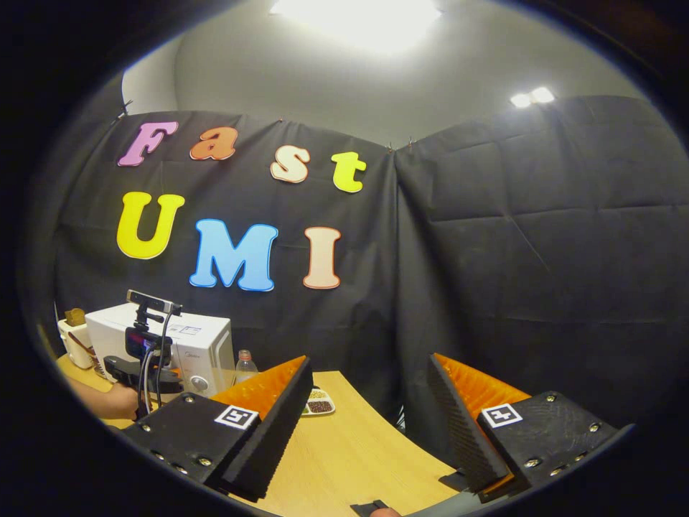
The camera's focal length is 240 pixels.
Range to point (352, 101)? Roughly is fine.
58 in
Range to point (356, 197)? Roughly is fine.
41 in
Range to point (506, 391)? Roughly is fine.
3 in
Range to point (204, 217)? Roughly is fine.
31 in
